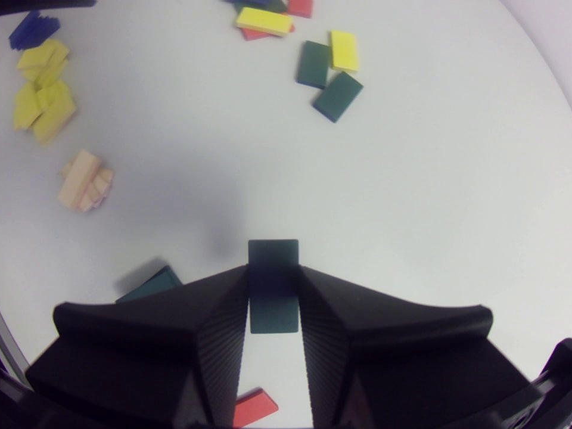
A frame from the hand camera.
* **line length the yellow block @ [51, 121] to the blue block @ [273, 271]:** 19.6 centimeters
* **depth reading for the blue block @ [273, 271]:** 12.8 centimeters
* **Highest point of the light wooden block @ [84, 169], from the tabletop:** 1.9 centimeters
